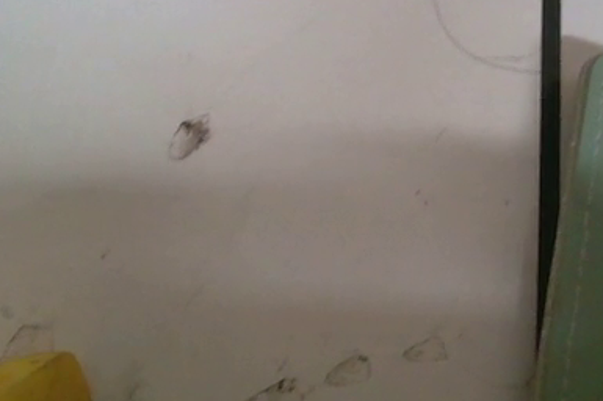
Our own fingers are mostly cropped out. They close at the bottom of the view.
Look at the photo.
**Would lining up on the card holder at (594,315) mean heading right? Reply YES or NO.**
YES

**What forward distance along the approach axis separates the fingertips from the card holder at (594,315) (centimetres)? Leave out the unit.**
1.2

